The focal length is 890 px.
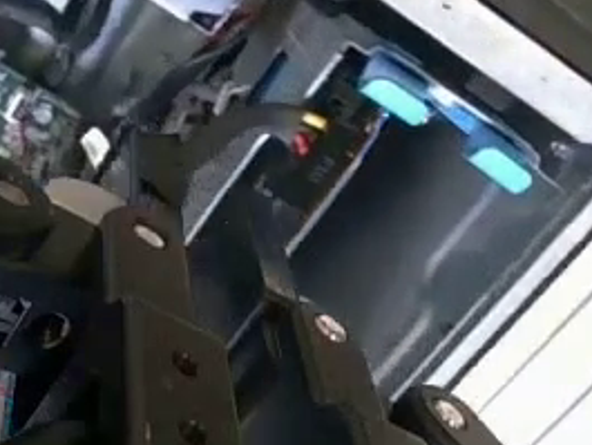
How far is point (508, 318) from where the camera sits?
22.6 centimetres

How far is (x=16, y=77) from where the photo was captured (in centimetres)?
32.3

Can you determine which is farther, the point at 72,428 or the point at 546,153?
the point at 546,153

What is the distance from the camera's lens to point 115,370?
0.087 meters

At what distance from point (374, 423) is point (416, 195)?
0.635ft

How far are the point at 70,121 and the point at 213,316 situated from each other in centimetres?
22.2

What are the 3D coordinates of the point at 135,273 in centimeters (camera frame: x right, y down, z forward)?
(-2.0, 0.6, 10.7)

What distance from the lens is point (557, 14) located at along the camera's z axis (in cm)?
19.3

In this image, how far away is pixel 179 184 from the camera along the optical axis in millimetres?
137

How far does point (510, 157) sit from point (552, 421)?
292 mm

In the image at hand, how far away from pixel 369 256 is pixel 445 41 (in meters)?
0.111

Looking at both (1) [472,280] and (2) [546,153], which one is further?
(1) [472,280]

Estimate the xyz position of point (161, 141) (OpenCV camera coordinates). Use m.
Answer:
(-0.022, -0.013, 0.145)

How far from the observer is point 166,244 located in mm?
118

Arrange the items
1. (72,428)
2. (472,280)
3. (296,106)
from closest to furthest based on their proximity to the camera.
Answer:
(72,428) → (296,106) → (472,280)

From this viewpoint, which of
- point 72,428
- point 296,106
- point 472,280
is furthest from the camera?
point 472,280

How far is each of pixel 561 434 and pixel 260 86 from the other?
0.311 metres

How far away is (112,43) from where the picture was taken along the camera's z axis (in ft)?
1.111

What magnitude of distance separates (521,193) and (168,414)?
0.180m

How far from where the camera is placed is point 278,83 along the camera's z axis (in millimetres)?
229

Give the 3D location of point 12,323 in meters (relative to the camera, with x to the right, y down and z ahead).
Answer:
(-0.034, 0.012, 0.103)

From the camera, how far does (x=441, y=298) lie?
0.252 m

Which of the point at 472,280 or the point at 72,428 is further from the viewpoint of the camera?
the point at 472,280
